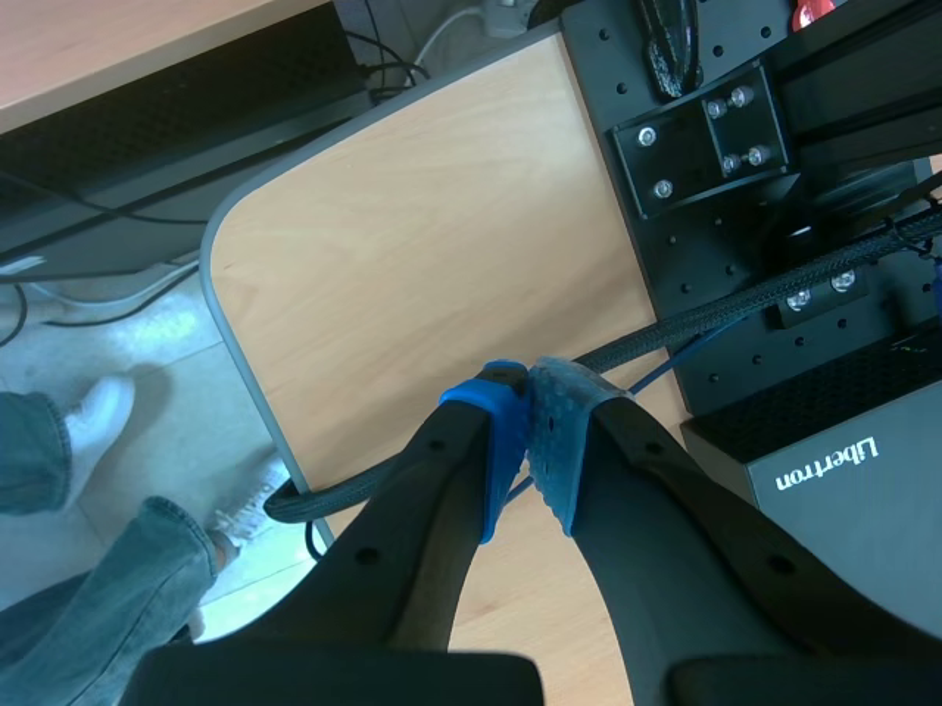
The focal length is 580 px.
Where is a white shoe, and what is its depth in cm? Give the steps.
Position in the image: (89, 412)
Edges: (65, 422), (107, 449)
Size in pixels = √((107 - 65)² + (449 - 422)²) = 50 px
Actual size ≈ 7.3 cm
Depth = focal length · actual size / size in pixels = 580 · 7.3 / 50 = 84.7 cm
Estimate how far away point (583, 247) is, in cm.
34.3
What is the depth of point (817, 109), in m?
0.26
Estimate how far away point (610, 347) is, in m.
0.33
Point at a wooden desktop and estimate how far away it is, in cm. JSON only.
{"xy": [429, 250], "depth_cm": 33.4}
